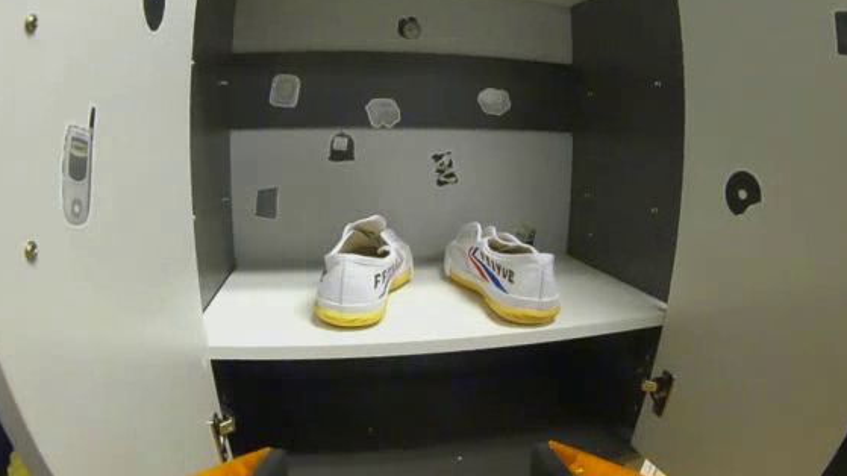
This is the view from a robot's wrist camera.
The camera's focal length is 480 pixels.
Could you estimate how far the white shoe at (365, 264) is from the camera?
44.2 centimetres

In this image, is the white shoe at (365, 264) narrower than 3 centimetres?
No

